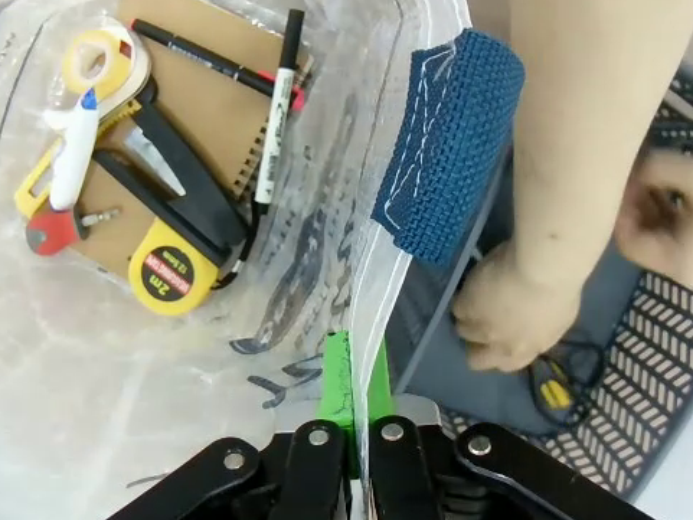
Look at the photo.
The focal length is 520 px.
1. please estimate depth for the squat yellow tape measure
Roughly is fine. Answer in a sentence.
That's 29 centimeters.
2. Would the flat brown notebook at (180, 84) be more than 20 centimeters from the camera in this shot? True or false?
true
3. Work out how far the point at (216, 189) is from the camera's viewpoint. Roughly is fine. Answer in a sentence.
It's 27 centimeters away.
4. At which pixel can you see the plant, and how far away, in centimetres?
The camera can't see the plant from here.
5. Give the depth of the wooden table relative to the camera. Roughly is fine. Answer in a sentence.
I can't tell, because I don't see any wooden table.
